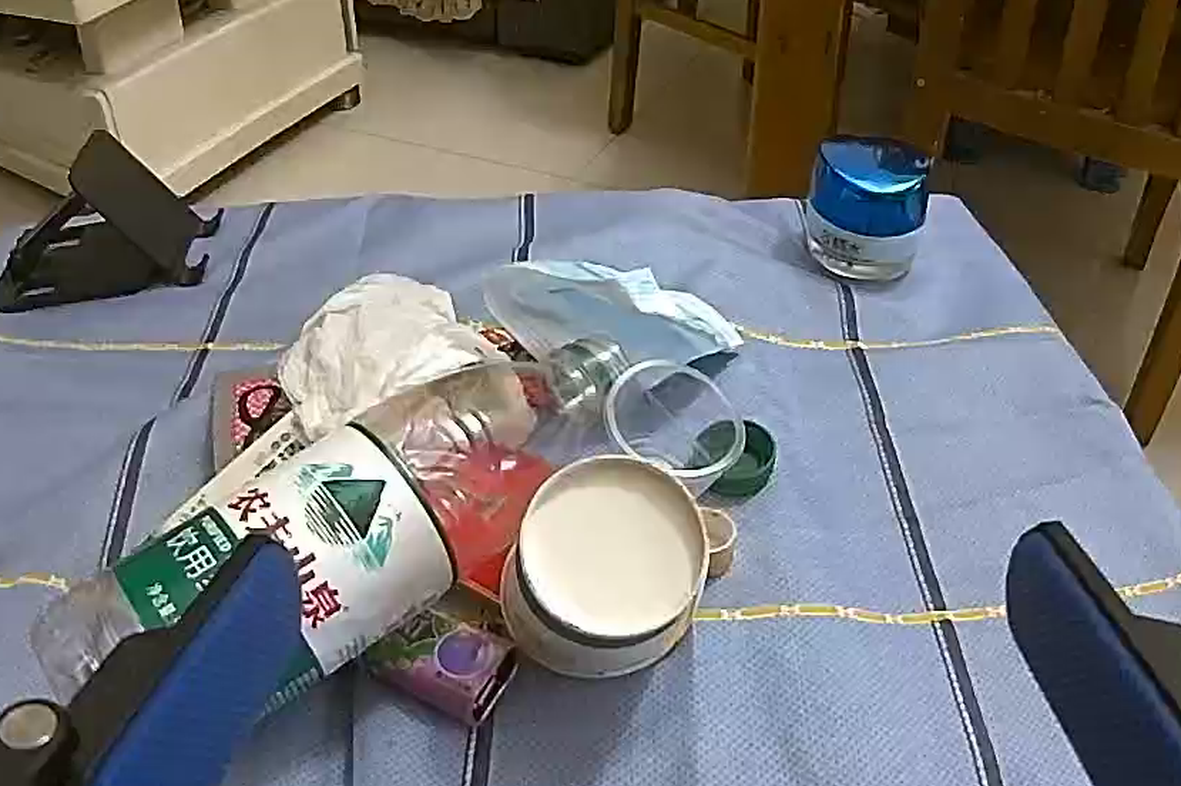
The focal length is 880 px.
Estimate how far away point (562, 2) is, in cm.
172.2
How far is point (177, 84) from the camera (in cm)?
125.8
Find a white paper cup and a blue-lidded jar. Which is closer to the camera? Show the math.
White paper cup: at (607, 568), depth ~ 22.8 cm
Blue-lidded jar: at (866, 211), depth ~ 44.2 cm
Compare the depths: 22.8 < 44.2
Closer: white paper cup
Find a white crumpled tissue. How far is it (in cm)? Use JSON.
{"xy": [379, 339], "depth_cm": 33.3}
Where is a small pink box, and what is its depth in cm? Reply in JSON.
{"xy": [443, 661], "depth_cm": 26.2}
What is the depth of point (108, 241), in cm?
46.4
